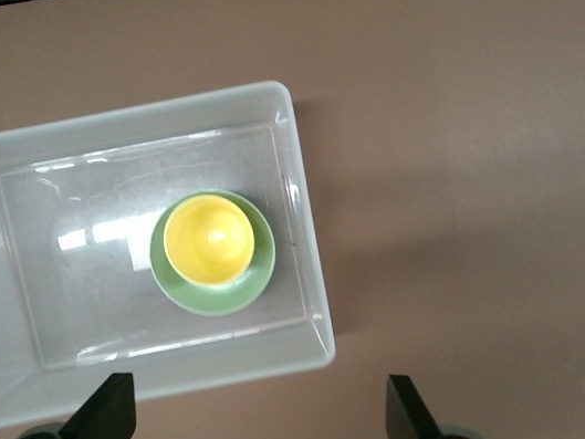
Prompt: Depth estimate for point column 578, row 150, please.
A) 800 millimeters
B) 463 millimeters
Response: B)

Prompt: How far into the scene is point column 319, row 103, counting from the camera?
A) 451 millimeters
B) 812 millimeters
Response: A)

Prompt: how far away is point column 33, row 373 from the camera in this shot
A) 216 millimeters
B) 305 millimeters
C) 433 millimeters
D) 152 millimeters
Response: C)

